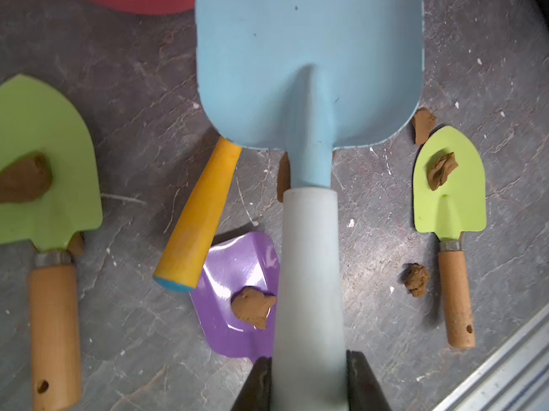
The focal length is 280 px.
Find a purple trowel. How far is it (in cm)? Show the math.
Location: (241, 264)
Edge pixels: (229, 356), (238, 236)
Apparent size = √((238 - 229)² + (356 - 236)²) = 120 px
Real size ≈ 8.7 cm
Distance = focal length × real size / apparent size = 280 × 8.7 / 120 = 20.3 cm
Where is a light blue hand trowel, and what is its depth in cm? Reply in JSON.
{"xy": [311, 43], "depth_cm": 9.2}
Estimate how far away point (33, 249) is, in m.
0.19
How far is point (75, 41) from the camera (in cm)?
19.0
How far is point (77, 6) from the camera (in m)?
0.19
